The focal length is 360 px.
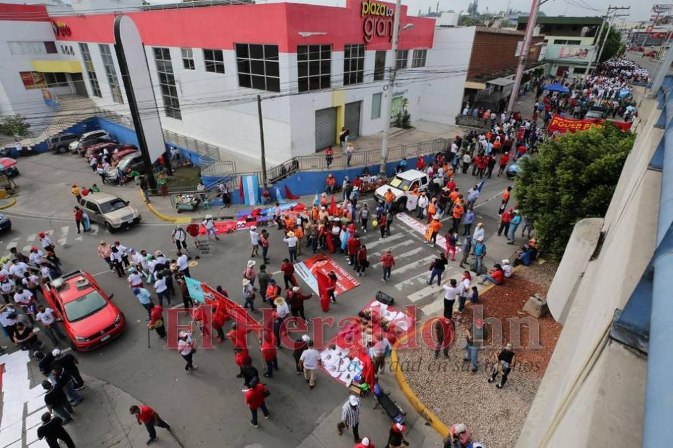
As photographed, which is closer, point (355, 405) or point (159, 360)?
point (355, 405)

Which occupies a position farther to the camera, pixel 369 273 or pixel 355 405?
pixel 369 273

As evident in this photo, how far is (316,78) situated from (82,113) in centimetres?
2902

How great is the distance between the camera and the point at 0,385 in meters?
10.3

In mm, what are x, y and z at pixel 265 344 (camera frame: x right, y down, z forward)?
(-1873, 3186, 9602)

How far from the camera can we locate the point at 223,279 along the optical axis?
14.4 metres

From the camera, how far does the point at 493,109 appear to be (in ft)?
124

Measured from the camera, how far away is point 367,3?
25375 mm

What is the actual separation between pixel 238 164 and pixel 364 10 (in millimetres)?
13938

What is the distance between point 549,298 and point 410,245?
6267mm

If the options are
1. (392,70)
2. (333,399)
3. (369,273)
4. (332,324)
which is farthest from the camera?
(392,70)

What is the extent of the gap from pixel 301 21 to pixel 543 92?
43.1 metres

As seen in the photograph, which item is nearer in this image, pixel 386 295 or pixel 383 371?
pixel 383 371

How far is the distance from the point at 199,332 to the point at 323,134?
1801cm

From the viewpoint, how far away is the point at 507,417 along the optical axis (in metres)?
8.62

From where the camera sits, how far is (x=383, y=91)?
30000 millimetres

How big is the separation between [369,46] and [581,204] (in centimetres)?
2062

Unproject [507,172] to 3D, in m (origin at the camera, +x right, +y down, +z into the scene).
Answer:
(11.06, -3.30, 23.52)

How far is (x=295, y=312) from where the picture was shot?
1181cm

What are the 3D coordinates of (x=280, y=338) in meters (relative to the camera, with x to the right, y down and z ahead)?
(-1.70, 3.51, 11.12)

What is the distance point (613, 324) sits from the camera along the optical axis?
9.02ft

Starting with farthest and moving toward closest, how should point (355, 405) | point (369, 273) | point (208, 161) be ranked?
point (208, 161)
point (369, 273)
point (355, 405)

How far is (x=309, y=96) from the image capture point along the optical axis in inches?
935
